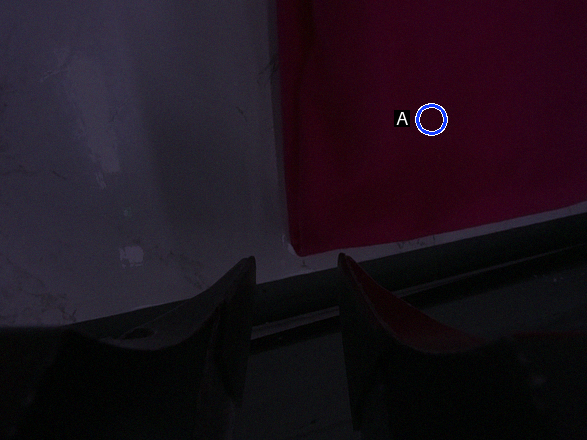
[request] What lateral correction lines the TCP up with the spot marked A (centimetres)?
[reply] 6.2 cm right
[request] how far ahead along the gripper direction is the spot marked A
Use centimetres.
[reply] About 5.7 cm
